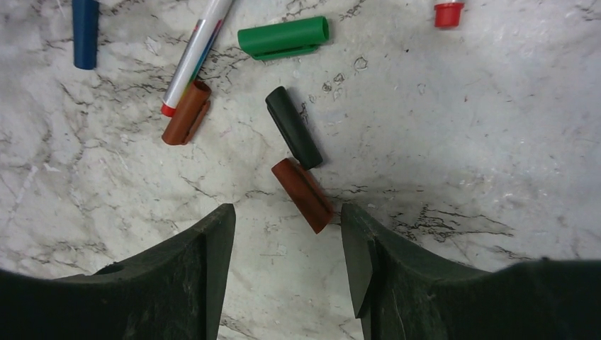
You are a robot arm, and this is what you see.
If a plan requires the dark red cap located at (441, 24) to be right of the gripper in the camera view, is that requirement met? -> Yes.
If someone behind the camera can't find the dark red cap located at (441, 24), should I say check to the left or right of the blue cap located at (84, 37)? -> Right.
If the blue cap located at (84, 37) and the dark red cap located at (441, 24) swapped places, would the blue cap located at (84, 37) look smaller to the camera afterward? -> No.
Does `assert z(the dark red cap located at (441, 24)) >= z(the blue cap located at (84, 37))` pass, with z the distance along the camera's optical axis? -> No.
Which side of the blue cap located at (84, 37) is the midpoint between the blue cap located at (84, 37) and the green cap located at (286, 39), left or right? -> Right.
